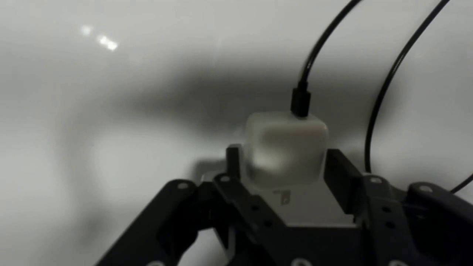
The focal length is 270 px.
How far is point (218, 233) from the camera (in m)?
0.120
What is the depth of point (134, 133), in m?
0.155
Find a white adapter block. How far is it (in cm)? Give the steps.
Location: (286, 147)
Edge pixels: (241, 149), (326, 149)
Apparent span = 326 - 241 = 85 px
Physical span ~ 5.0 cm
Distance from the camera = focal length * physical span / apparent span = 270 * 5.0 / 85 = 15.9 cm
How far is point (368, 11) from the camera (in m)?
0.178
